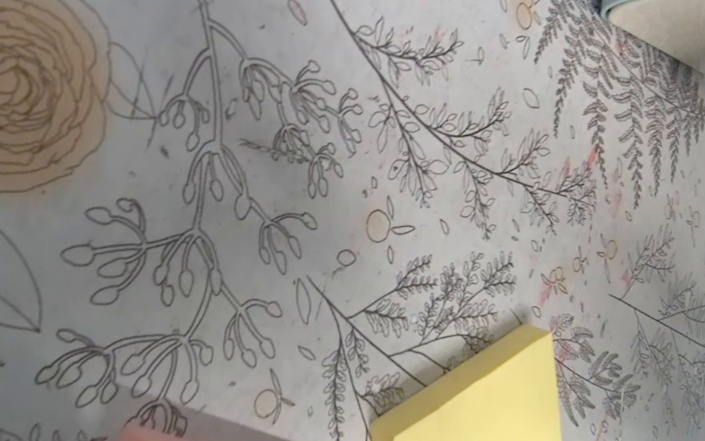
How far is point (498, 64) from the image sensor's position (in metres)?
0.180

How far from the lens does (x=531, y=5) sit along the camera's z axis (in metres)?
0.189

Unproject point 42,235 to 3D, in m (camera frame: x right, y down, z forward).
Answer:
(-0.061, 0.003, 0.096)

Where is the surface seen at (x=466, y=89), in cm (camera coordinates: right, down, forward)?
(3.6, -4.0, 17.0)

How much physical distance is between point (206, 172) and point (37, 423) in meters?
0.059

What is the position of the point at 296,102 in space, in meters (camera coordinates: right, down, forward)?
(-0.015, -0.028, 0.130)

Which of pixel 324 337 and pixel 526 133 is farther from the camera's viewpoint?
pixel 526 133

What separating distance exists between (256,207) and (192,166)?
0.74 inches

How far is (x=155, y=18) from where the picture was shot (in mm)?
107

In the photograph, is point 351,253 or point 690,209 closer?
point 351,253

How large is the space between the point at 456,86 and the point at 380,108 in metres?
0.033

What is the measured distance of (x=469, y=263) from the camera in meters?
0.177

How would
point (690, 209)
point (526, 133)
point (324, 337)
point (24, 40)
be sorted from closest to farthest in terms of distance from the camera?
1. point (24, 40)
2. point (324, 337)
3. point (526, 133)
4. point (690, 209)

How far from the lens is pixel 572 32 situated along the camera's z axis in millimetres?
206

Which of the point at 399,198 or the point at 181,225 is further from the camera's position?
the point at 399,198

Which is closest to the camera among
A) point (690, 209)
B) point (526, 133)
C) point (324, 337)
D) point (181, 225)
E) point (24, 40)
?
point (24, 40)

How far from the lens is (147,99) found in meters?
0.107

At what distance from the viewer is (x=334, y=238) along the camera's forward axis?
14.1 centimetres

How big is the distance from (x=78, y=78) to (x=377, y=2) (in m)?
0.083

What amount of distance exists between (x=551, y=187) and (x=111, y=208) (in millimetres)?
161

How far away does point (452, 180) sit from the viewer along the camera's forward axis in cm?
16.9

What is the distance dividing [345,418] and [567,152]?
131mm

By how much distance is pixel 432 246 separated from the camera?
0.165m
